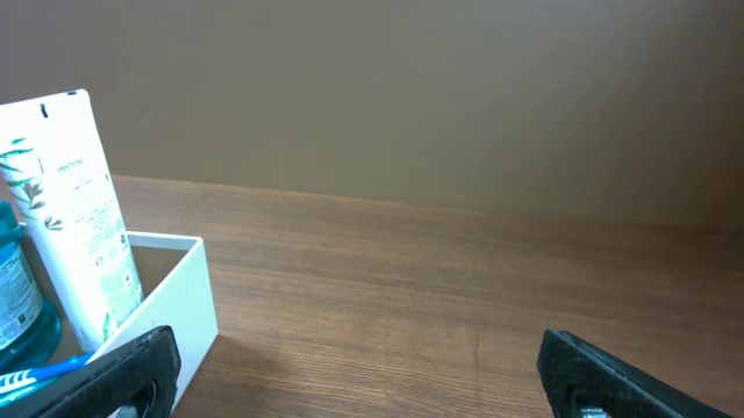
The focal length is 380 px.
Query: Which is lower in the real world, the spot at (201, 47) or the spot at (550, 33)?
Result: spot at (201, 47)
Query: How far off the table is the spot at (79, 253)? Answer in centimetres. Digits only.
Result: 12.0
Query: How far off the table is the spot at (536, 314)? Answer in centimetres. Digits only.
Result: 0.0
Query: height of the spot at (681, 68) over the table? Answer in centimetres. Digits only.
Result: 23.3
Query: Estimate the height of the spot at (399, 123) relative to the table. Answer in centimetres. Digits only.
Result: 13.0
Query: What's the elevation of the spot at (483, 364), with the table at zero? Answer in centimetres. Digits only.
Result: 0.0
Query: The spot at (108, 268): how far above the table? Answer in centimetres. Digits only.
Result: 10.1
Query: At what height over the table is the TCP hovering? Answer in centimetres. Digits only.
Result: 18.8
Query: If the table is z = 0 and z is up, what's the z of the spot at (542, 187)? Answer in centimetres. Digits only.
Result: 4.7
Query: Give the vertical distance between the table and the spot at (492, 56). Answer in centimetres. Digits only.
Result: 23.2
